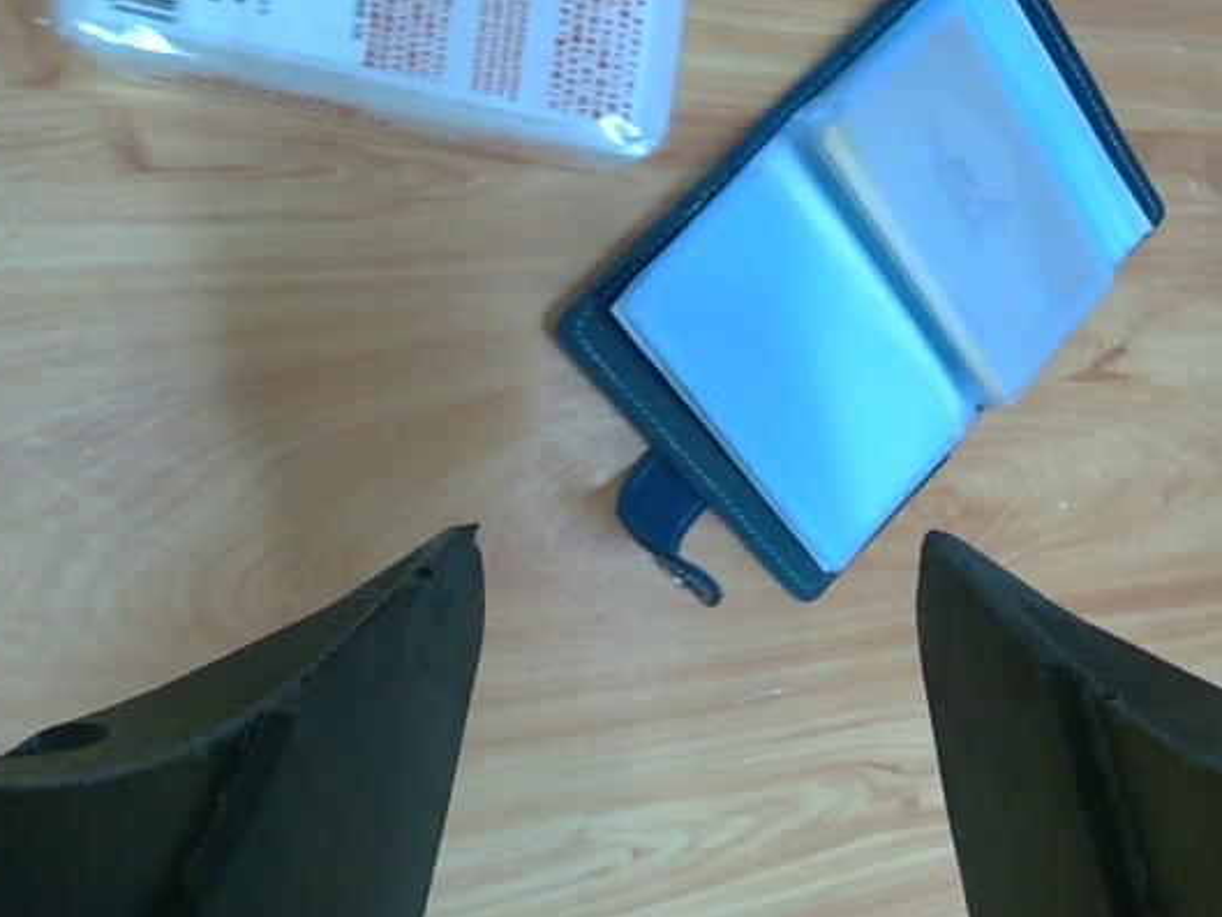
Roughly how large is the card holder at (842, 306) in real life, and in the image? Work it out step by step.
Actual size ≈ 17.6 cm
Edges: (621, 520), (1087, 71)
Size in pixels = sqrt((1087 - 621)^2 + (520 - 71)^2) = 647 px
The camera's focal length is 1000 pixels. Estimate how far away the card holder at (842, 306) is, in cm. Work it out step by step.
Distance = focal length * actual size / size in pixels = 1000 * 17.6 / 647 = 27.2 cm
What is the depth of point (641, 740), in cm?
25.9
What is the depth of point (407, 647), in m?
0.11
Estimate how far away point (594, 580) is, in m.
0.25
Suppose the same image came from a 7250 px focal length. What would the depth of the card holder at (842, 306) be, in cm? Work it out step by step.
Distance = focal length * actual size / size in pixels = 7250 * 17.6 / 647 = 197.2 cm
